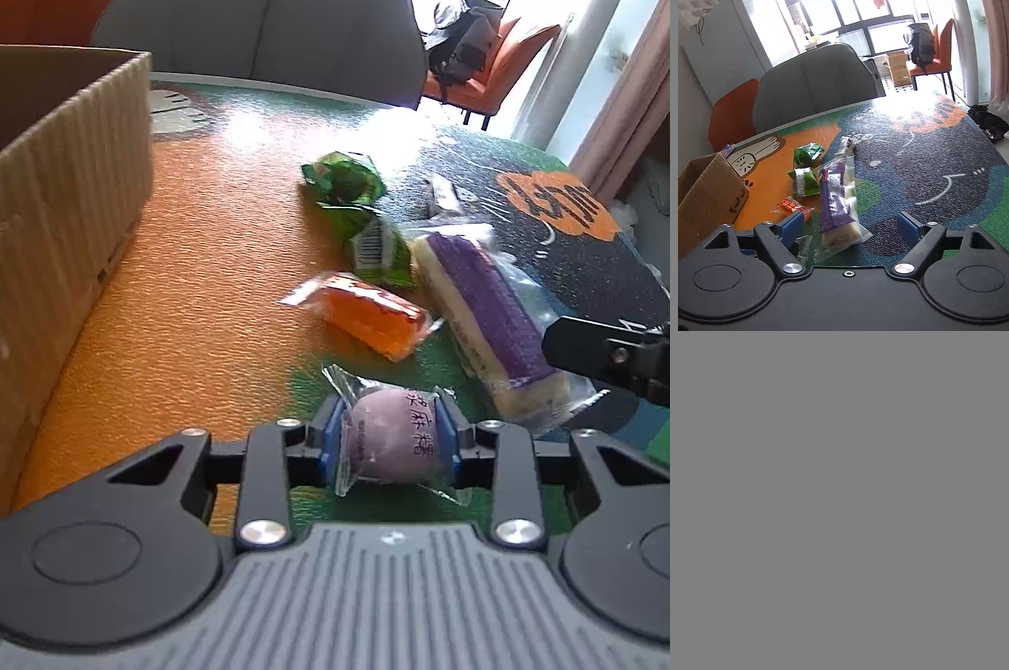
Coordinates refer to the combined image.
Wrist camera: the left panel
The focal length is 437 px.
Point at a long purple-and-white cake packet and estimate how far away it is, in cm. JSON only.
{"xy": [484, 308], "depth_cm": 19.6}
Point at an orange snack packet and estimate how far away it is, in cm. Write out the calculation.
Location: (373, 317)
Endpoints: (348, 334), (373, 285)
Apparent size = √((373 - 348)² + (334 - 285)²) = 55 px
Physical size ≈ 2.5 cm
Depth = focal length · physical size / apparent size = 437 · 2.5 / 55 = 19.9 cm
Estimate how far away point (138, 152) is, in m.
0.163
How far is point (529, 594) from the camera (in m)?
0.046
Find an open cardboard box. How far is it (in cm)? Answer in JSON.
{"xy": [28, 237], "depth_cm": 9.7}
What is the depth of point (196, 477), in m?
0.078
